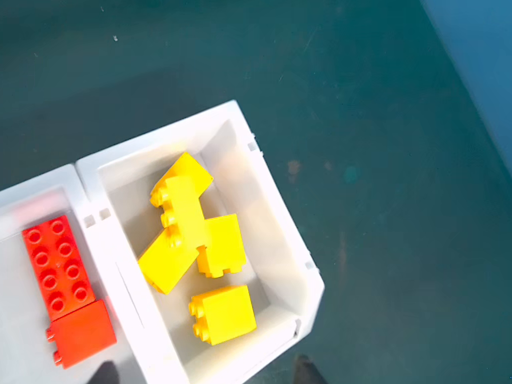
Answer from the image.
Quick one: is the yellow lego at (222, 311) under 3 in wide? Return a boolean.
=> True
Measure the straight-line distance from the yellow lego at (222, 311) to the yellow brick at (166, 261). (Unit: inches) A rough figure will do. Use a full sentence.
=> The yellow lego at (222, 311) and the yellow brick at (166, 261) are 2 in apart.
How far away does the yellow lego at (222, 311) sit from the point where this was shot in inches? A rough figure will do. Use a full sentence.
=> In camera coordinates, the yellow lego at (222, 311) has a depth of 10 in.
